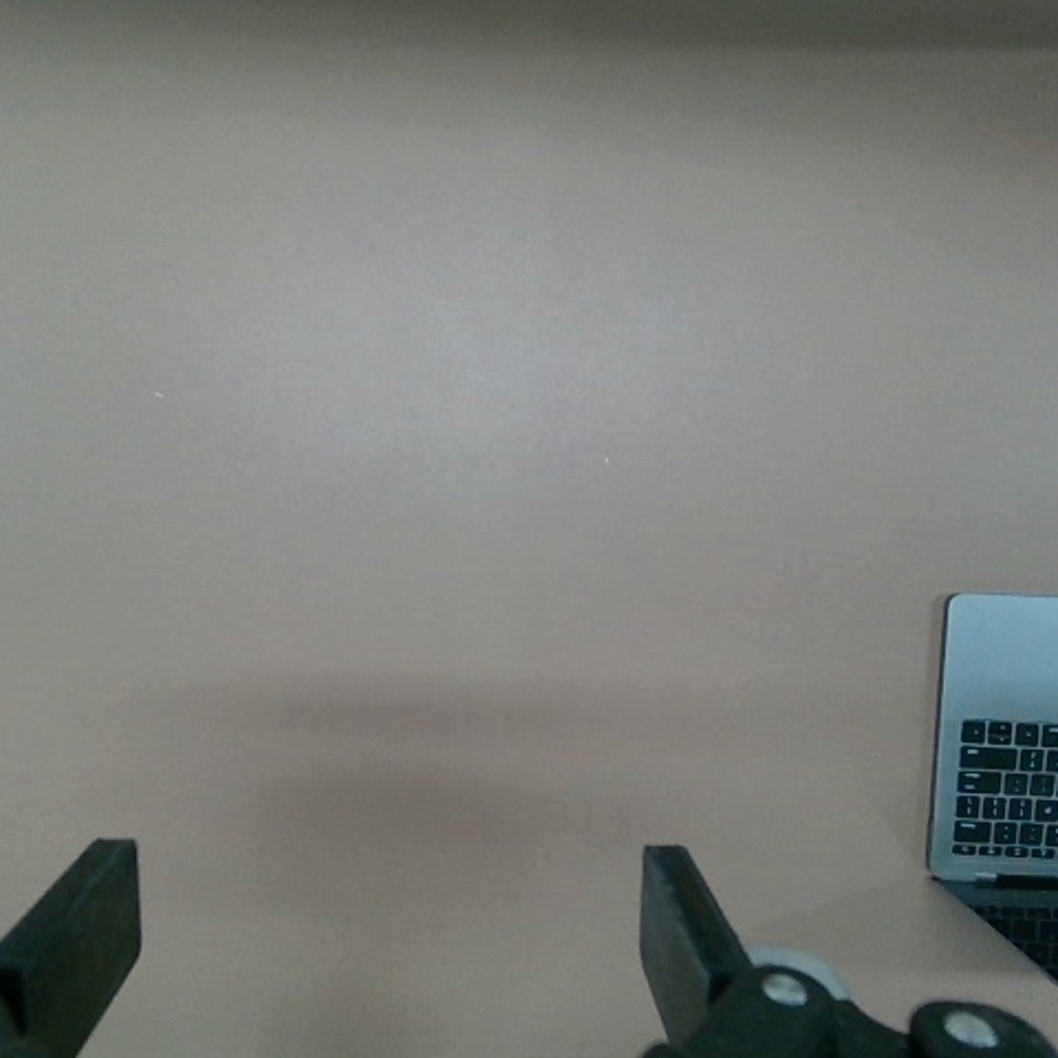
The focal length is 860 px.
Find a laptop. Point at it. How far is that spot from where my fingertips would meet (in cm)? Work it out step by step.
Where the fingertips would meet: pixel (394, 861), depth ~ 16.4 cm
Laptop: pixel (1037, 843), depth ~ 61.7 cm
Ahead = object depth - fingertip depth = 61.7 - 16.4 = 45.3 cm
Right of the fingertips ~ 44.0 cm
Down from the fingertips ~ 16.0 cm
Distance = sqrt(ahead**2 + right**2 + down**2) = sqrt(45.3**2 + 44.0**2 + 16.0**2) = 65.1 cm
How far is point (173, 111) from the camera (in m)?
0.613
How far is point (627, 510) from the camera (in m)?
0.619
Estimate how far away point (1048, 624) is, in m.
0.610
